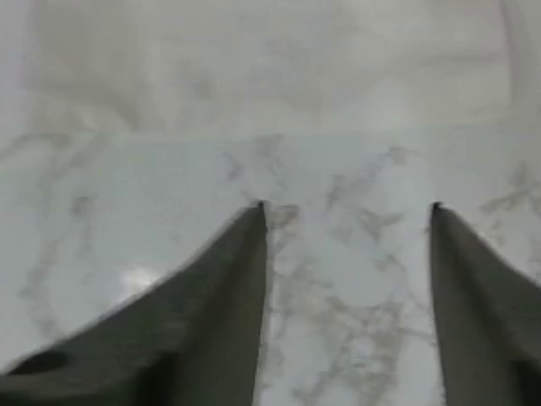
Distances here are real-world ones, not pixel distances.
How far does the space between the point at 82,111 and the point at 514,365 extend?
9.61 inches

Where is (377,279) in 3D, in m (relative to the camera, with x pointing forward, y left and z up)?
(0.273, -0.041, -0.029)

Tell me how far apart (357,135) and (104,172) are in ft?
0.328

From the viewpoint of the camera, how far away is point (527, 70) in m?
0.263

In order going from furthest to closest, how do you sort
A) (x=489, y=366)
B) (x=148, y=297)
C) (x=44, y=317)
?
(x=44, y=317), (x=148, y=297), (x=489, y=366)

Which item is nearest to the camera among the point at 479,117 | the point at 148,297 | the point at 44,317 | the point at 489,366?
the point at 489,366

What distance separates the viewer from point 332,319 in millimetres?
276

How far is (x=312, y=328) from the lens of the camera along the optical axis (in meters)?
0.277

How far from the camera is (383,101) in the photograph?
0.271 m

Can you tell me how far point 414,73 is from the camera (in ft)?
0.884

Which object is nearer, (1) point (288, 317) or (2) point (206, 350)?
(2) point (206, 350)

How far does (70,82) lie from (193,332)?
0.730 feet

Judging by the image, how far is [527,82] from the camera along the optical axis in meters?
0.263

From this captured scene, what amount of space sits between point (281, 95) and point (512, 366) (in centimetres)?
21.5

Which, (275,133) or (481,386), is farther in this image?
(275,133)

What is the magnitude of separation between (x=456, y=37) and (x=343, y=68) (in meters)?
0.046

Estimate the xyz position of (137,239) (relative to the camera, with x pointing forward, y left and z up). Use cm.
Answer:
(28.7, 5.1, -1.3)

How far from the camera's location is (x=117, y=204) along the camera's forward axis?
28.8cm

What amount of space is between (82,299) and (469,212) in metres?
0.152

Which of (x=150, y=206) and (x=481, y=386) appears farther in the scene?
(x=150, y=206)

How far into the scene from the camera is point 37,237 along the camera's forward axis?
29.2 centimetres

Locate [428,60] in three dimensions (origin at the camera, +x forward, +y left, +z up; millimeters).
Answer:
(268, -62, 55)

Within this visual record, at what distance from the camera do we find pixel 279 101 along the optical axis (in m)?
0.277
